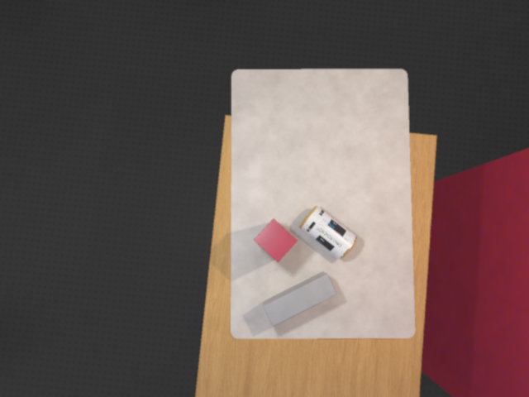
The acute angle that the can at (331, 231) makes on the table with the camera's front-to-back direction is 52°.
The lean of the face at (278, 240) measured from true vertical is 90°.
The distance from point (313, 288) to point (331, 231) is 13 cm.
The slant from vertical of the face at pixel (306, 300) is 90°.
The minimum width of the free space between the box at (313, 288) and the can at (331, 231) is 4 cm.
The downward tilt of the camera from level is 85°.
